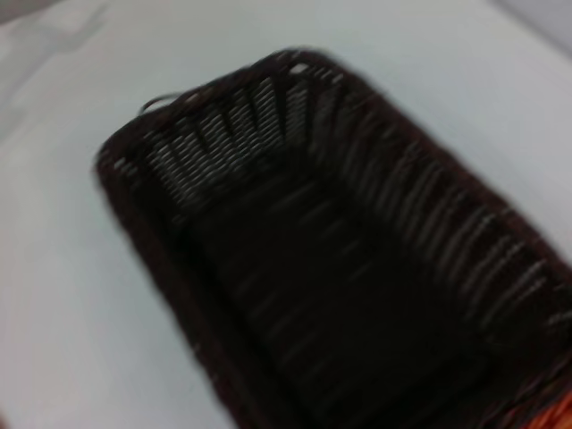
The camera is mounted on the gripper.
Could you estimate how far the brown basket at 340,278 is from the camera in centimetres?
about 39.9 centimetres
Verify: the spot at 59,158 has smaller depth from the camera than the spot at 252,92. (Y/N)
N
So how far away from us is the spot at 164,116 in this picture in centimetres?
about 37.7 centimetres
